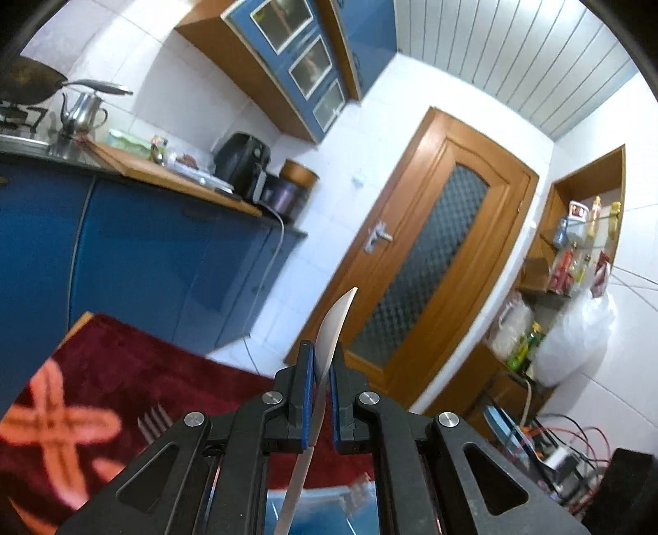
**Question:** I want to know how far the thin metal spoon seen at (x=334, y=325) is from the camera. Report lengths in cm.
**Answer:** 11 cm.

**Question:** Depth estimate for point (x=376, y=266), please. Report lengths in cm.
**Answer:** 134 cm.

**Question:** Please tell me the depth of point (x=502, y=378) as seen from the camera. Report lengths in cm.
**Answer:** 58 cm.

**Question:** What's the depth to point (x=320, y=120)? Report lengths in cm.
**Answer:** 124 cm.

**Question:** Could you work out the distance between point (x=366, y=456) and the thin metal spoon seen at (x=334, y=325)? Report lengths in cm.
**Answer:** 35 cm.

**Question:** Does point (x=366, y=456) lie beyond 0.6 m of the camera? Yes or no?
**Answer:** No.

